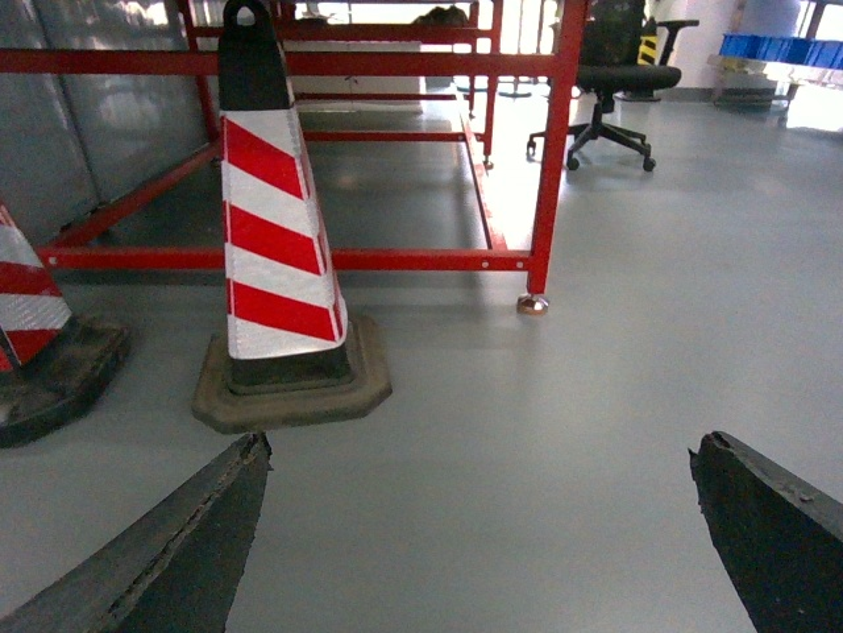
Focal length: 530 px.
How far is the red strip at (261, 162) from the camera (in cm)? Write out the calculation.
Real size ≈ 5.4 cm
Endpoints: (254, 175), (271, 146)
Apparent size = √((271 − 254)² + (175 − 146)²) = 34 px
Depth = focal length × real size / apparent size = 530 × 5.4 / 34 = 84.2 cm
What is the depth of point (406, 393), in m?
1.033
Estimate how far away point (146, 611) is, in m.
0.069
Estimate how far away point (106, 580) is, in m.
0.067
